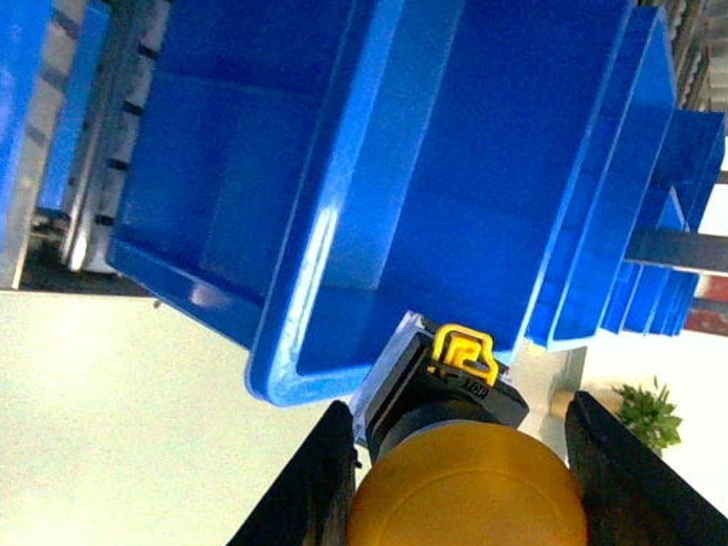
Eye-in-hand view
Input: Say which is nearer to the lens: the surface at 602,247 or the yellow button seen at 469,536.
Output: The yellow button seen at 469,536.
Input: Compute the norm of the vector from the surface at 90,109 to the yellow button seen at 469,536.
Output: Approx. 15.1 in.
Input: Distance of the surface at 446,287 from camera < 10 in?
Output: No.
